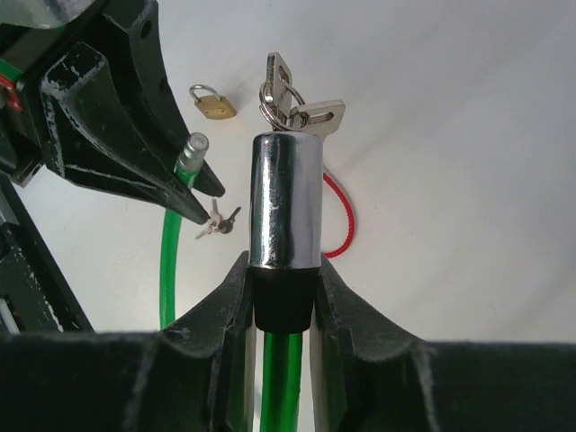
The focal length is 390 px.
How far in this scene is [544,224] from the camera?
12.63 inches

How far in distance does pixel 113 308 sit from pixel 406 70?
1.309 ft

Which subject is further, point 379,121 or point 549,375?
point 379,121

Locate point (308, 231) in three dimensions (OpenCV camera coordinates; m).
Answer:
(0.006, 0.005, 0.114)

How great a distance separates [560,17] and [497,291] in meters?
0.27

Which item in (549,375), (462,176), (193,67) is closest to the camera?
(549,375)

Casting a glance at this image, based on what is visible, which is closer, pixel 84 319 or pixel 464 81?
pixel 464 81

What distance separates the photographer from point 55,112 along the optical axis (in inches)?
5.52

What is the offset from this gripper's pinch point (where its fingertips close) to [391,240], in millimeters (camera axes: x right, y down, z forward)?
(95, 6, 205)

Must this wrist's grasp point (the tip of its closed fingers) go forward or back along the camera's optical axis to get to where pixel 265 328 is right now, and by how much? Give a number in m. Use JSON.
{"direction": "back", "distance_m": 0.036}

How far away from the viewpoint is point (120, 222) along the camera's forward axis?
449 mm

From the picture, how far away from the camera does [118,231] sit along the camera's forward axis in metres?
0.45

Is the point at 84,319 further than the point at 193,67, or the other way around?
the point at 193,67

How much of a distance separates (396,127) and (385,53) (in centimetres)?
8.8

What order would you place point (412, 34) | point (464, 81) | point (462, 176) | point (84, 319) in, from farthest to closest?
point (84, 319)
point (412, 34)
point (464, 81)
point (462, 176)

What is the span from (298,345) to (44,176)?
1.685 feet

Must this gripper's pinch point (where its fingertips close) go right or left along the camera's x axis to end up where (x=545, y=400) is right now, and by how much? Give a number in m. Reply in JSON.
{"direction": "right", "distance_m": 0.022}

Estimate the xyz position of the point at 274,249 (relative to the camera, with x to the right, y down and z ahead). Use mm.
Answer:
(-4, 10, 113)

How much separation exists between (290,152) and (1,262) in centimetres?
51.9

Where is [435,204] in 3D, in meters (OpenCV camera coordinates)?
(0.134, -0.010, 0.351)

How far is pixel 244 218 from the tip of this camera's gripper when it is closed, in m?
0.26

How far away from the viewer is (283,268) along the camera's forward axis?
112 millimetres

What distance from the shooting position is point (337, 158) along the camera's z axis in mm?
391

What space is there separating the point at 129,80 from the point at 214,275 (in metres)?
0.27

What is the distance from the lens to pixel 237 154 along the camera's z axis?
1.403 feet

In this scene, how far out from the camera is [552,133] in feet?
1.11

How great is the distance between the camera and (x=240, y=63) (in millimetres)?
460
